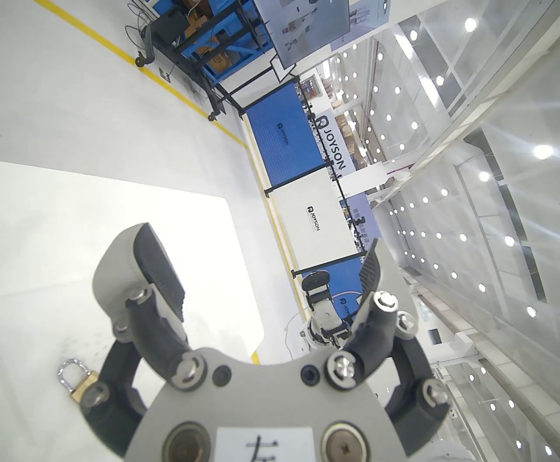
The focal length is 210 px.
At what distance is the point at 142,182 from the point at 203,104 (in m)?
1.606

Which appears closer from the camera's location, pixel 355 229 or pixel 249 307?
pixel 249 307

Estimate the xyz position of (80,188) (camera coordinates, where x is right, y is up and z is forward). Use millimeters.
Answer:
(-362, 80, 377)

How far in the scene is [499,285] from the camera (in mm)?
4539

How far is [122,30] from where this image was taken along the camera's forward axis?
1.513m

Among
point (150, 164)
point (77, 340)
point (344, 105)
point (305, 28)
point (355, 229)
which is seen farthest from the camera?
point (344, 105)

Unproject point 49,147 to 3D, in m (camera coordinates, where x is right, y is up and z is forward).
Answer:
(-1.050, 0.395, 0.901)

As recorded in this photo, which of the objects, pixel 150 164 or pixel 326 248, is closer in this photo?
pixel 150 164

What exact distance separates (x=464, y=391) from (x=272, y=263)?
690.5 cm

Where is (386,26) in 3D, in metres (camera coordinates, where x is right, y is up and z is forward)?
(1.600, 2.863, 2.680)

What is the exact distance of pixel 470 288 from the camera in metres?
5.570

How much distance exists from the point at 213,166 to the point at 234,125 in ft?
4.232

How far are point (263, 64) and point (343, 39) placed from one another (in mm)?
1147

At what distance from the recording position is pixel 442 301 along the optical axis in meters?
6.508

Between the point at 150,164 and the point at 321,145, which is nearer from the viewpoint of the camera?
the point at 150,164

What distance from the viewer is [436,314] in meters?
6.223

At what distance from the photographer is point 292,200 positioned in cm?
329.9

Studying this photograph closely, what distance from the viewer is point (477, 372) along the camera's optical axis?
4.983m

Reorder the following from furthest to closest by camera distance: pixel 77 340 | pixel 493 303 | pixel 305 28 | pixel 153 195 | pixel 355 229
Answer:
pixel 493 303
pixel 355 229
pixel 305 28
pixel 153 195
pixel 77 340

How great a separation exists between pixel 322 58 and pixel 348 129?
4640mm

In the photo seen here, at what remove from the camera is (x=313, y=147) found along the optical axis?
309.8 centimetres

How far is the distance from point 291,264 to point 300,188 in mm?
1207

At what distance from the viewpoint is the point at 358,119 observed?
696.4cm
